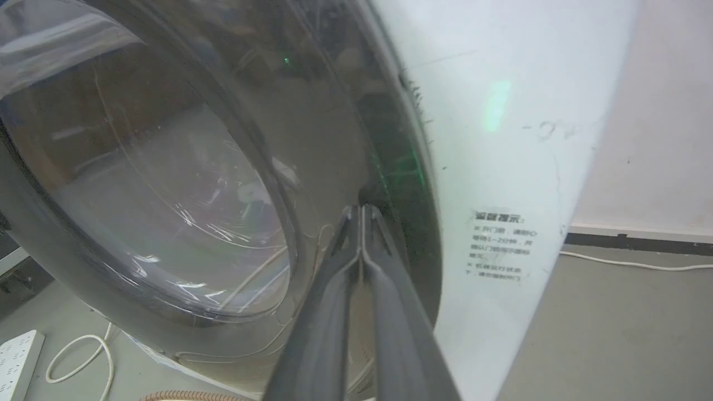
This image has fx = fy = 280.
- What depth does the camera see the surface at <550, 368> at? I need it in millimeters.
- Approx. 495 mm
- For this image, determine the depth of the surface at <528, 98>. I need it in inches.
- Approx. 4.0 in
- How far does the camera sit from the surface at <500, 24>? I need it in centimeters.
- Approx. 9.3 cm
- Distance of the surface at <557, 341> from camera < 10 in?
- No
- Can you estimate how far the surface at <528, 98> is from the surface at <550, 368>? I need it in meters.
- Approx. 0.615 m
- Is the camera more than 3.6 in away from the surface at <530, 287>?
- Yes
